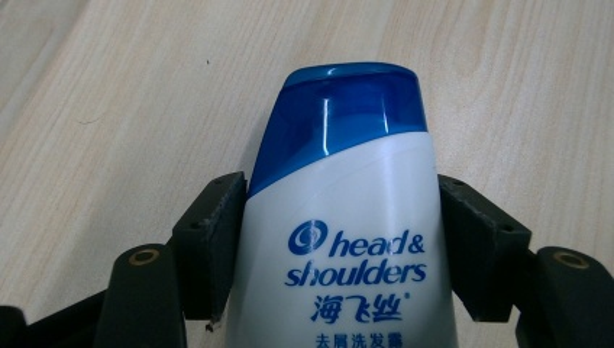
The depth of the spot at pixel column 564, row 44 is 128 millimetres.
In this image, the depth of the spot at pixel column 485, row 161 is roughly 117 millimetres.
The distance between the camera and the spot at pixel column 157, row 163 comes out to 113 millimetres.
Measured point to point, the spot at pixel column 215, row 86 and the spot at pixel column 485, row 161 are 106 millimetres apart.
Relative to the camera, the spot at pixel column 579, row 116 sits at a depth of 122 millimetres.
